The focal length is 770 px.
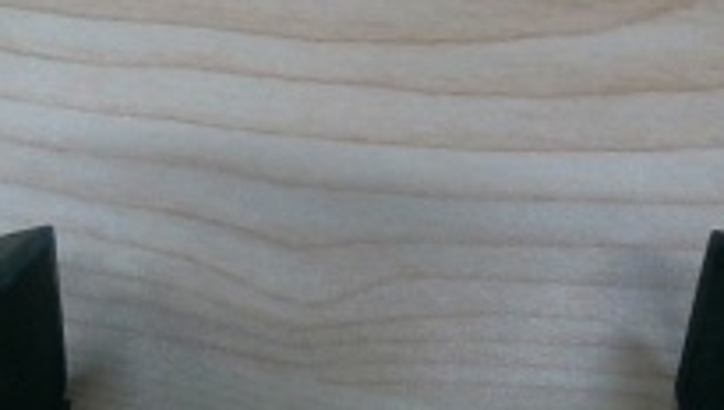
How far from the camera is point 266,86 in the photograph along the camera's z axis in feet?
0.41

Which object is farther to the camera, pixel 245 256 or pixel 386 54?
pixel 386 54

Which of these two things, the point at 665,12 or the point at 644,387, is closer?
the point at 644,387

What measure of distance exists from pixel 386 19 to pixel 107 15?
0.05 meters

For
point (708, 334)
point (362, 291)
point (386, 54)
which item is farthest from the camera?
point (386, 54)

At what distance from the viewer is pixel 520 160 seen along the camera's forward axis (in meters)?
0.12

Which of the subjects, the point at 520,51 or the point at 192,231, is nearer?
the point at 192,231

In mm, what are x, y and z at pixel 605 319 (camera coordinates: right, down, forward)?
(33, 16, 108)

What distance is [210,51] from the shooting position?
127 millimetres

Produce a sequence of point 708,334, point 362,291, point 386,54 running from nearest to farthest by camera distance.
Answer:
point 708,334
point 362,291
point 386,54

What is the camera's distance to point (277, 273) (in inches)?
4.24

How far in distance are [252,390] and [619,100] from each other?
0.07 m

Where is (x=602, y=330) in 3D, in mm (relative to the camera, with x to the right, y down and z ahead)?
(32, 17, 107)

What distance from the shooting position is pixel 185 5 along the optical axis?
13.2 cm

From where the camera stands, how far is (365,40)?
130 millimetres

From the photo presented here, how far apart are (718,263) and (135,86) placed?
0.09m

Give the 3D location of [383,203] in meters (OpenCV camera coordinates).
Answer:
(0.003, 0.000, 0.115)

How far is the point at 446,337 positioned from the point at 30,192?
0.212 feet

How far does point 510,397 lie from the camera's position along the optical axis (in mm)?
101

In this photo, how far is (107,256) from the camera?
107 millimetres

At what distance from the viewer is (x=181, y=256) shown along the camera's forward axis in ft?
0.35

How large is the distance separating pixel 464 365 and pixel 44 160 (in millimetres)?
69

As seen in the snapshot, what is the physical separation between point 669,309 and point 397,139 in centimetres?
4.6
